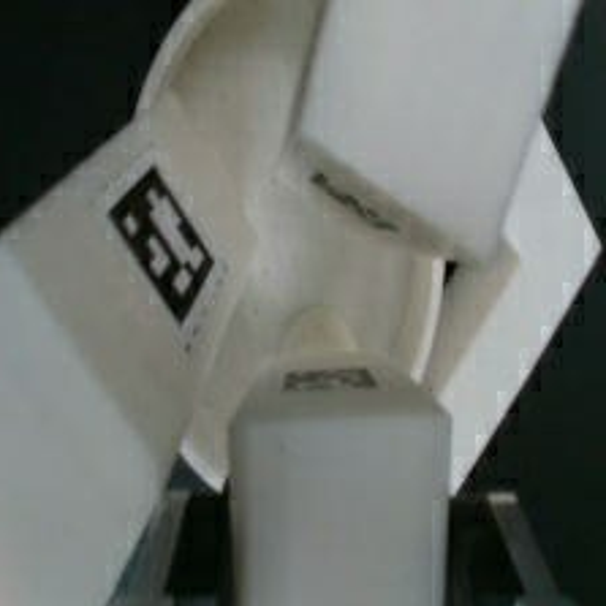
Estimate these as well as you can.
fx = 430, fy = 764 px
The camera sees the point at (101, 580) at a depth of 3.1 in.
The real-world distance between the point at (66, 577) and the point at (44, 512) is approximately 0.3 in.
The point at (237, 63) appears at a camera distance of 5.7 in.
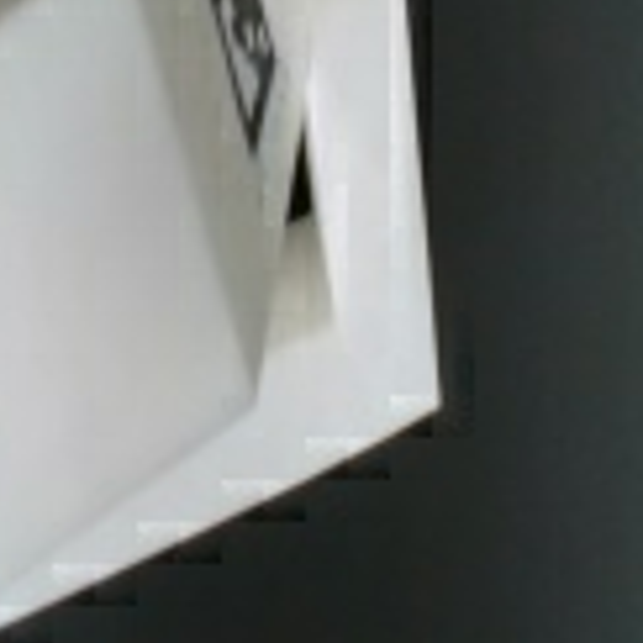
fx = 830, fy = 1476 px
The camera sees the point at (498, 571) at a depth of 9.5 in.
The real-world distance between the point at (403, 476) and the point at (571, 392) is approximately 1.8 in.
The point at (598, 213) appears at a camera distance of 8.4 in.
